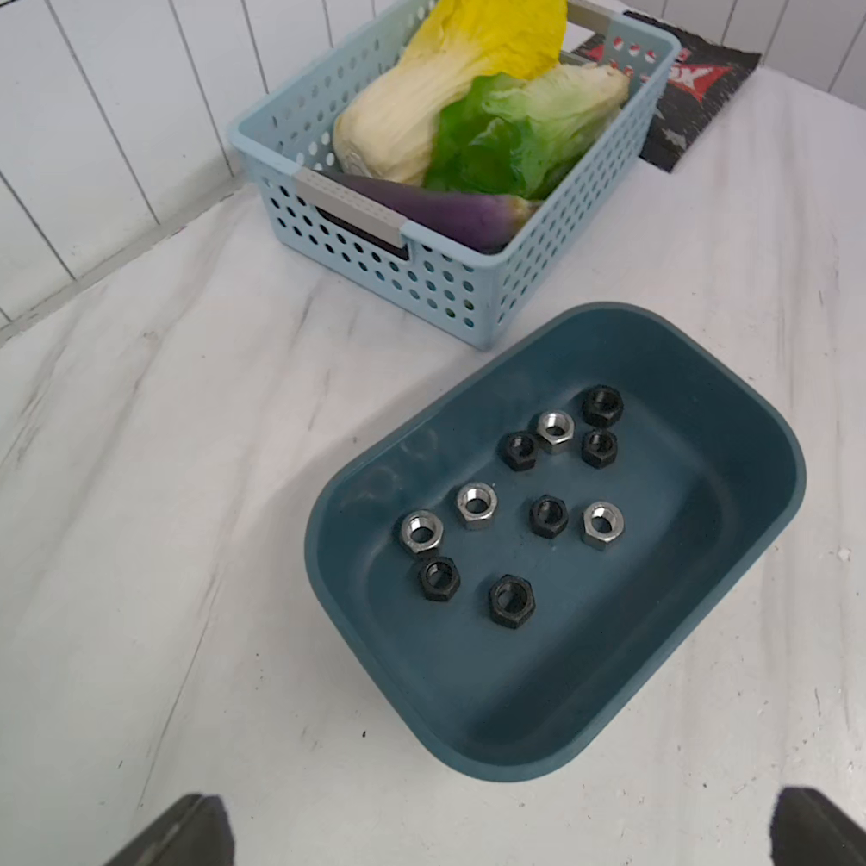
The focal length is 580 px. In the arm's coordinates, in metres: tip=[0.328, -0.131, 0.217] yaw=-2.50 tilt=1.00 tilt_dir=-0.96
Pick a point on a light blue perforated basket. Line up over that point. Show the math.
Light blue perforated basket: at (457, 286)
Going straight down, the gripper lands at: (451, 832)
Error right in the picture ≈ -0.002 m
Error up in the picture ≈ 0.266 m
Picture right, in the arm's axes = (cos(yaw), sin(yaw)) = (cos(-2.50), sin(-2.50)) = (-0.801, -0.598)
Picture up, in the arm's axes = (-sin(yaw), cos(yaw)) = (0.598, -0.801)
Move = error right × picture right + error up × picture up = -0.002 × (-0.801, -0.598) + 0.266 × (0.598, -0.801) = (0.161, -0.212) m
Goal = tip + move = (0.328, -0.131) + (0.161, -0.212) = (0.489, -0.343) m
Distance to move = √(0.161² + (-0.212)²) = 0.266 m
Lined up before the move (within 0.02 m)? 0.266 ≥ 0.02, so no
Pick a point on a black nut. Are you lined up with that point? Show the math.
Black nut: at (508, 595)
Going straight down, the gripper lands at: (451, 832)
Error right in the picture ≈ 0.030 m
Error up in the picture ≈ 0.105 m
Picture right, in the arm's axes = (cos(yaw), sin(yaw)) = (cos(-2.50), sin(-2.50)) = (-0.801, -0.598)
Picture up, in the arm's axes = (-sin(yaw), cos(yaw)) = (0.598, -0.801)
Move = error right × picture right + error up × picture up = 0.030 × (-0.801, -0.598) + 0.105 × (0.598, -0.801) = (0.039, -0.102) m
Goal = tip + move = (0.328, -0.131) + (0.039, -0.102) = (0.367, -0.233) m
Distance to move = √(0.039² + (-0.102)²) = 0.109 m
Lined up (within 0.02 m)? 0.109 ≥ 0.02, so no
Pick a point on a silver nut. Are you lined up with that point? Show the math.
Silver nut: at (601, 520)
Going straight down, the gripper lands at: (451, 832)
Error right in the picture ≈ 0.086 m
Error up in the picture ≈ 0.150 m
Picture right, in the arm's axes = (cos(yaw), sin(yaw)) = (cos(-2.50), sin(-2.50)) = (-0.801, -0.598)
Picture up, in the arm's axes = (-sin(yaw), cos(yaw)) = (0.598, -0.801)
Move = error right × picture right + error up × picture up = 0.086 × (-0.801, -0.598) + 0.150 × (0.598, -0.801) = (0.021, -0.172) m
Goal = tip + move = (0.328, -0.131) + (0.021, -0.172) = (0.349, -0.303) m
Distance to move = √(0.021² + (-0.172)²) = 0.173 m
Lined up (within 0.02 m)? 0.173 ≥ 0.02, so no
